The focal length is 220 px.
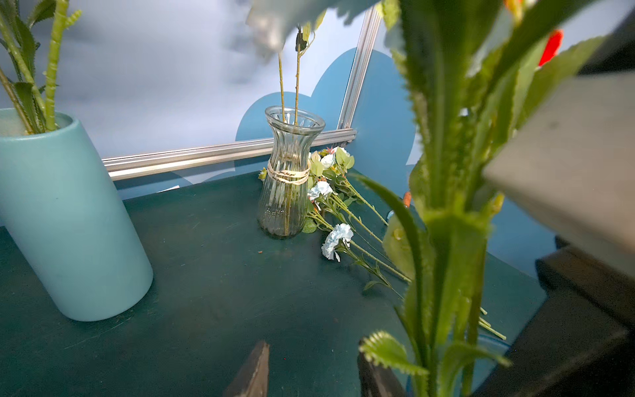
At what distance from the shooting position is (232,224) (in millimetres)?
436

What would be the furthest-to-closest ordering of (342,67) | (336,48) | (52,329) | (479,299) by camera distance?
(342,67) > (336,48) > (52,329) > (479,299)

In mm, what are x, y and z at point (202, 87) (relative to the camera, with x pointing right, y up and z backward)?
(-217, 231, -436)

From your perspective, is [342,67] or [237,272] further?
[342,67]

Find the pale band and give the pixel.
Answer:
(288, 176)

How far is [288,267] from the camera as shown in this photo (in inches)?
15.27

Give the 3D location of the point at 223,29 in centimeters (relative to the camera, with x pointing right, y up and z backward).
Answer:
(-16.5, 31.5, -40.8)

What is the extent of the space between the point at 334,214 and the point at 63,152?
429 millimetres

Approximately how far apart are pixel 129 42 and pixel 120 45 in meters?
0.013

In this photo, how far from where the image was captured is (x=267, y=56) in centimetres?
48.3

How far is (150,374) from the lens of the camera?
243mm

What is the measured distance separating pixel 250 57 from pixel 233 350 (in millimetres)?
501

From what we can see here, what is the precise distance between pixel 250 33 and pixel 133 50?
205 millimetres

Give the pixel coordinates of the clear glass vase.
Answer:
(280,212)

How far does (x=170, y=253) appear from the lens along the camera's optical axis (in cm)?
36.0

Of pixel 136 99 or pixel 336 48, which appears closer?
pixel 136 99

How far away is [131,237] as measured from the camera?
0.255m

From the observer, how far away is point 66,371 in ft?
0.756

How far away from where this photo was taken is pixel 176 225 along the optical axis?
40.4cm
